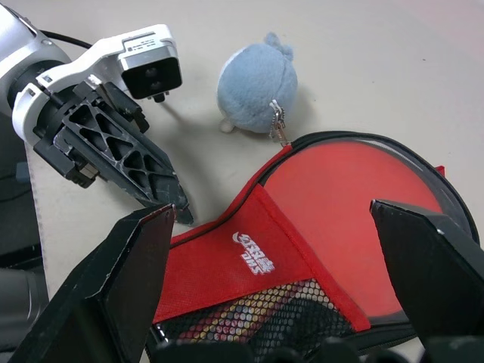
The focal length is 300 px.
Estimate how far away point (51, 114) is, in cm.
17.7
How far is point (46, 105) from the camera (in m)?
0.177
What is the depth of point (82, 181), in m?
0.196
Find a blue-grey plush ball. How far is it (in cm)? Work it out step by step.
Pixel: (255, 85)
Edge pixels: (218, 77), (297, 90)
Span in the image = sqrt((297 - 218)**2 + (90 - 77)**2) = 80 px
Actual span ~ 6.9 cm
Depth = focal length * actual span / span in the image = 300 * 6.9 / 80 = 25.9 cm
